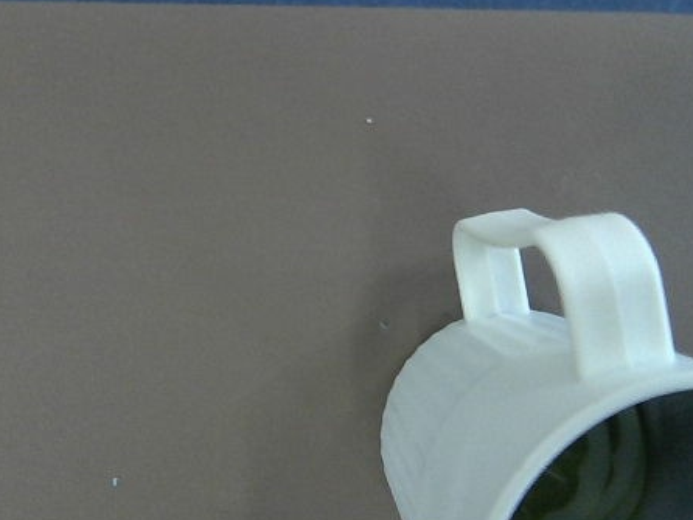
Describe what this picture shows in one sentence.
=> A white mug-like container with a dark inside is partly in view at the lower right, on a plain brownish surface with a few tiny specks and a blue strip along the top edge.
For my depth test, please say which of point x=401, y=278 and point x=435, y=481 is the farther object.
=> point x=401, y=278
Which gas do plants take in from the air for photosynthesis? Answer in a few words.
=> Carbon dioxide
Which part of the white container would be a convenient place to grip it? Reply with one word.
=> Handle
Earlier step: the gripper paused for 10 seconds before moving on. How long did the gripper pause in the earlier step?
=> It paused for 10 seconds.
From this vantage point, how far off is point x=355, y=213 in centimetres?
=> 21.0
depth from camera for point x=421, y=27
(Unit: centimetres)
=> 20.8
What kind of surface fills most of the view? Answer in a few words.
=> A plain brownish-grey flat surface
How far into the scene is the point seen at x=583, y=494, counting from the camera in centimetres?
=> 19.9
